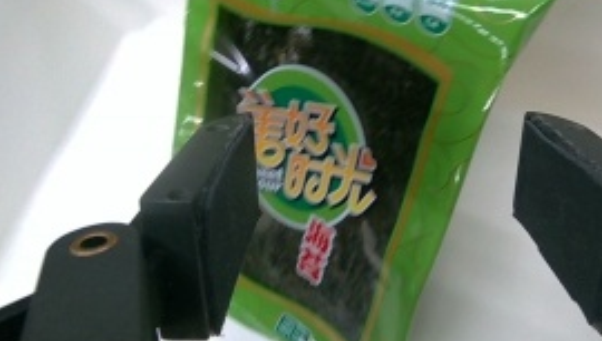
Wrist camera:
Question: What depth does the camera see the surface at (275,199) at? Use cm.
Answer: 16.0

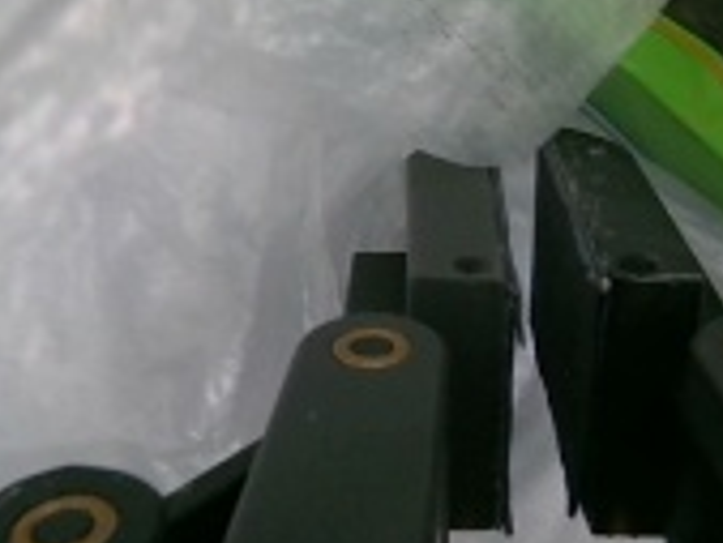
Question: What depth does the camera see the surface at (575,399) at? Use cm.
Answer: 8.3

